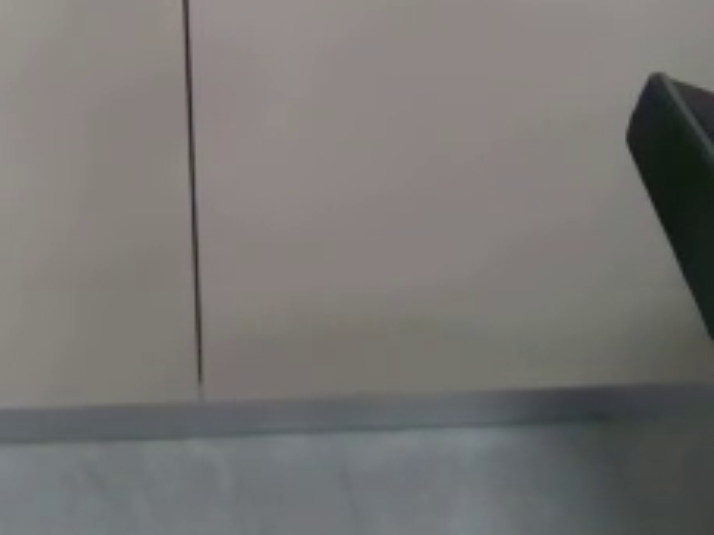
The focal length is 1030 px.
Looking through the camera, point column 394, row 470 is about 911 millimetres away.
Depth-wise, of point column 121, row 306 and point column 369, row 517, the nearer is point column 121, row 306.
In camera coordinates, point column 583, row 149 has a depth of 690 millimetres.
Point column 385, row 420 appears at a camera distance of 928 millimetres.
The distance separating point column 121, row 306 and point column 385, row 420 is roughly 292 millimetres.
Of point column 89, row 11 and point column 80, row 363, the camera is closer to point column 89, row 11.
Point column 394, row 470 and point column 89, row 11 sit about 505 millimetres from each other.
